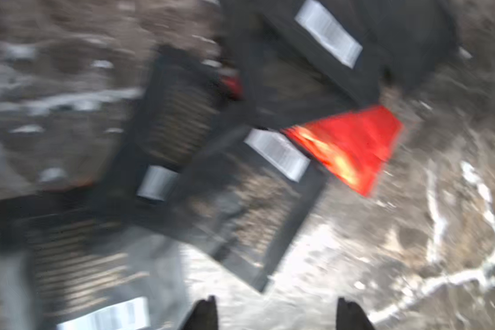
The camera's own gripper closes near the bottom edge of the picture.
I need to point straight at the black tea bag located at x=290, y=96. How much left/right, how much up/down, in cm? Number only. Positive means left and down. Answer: (0, -4)
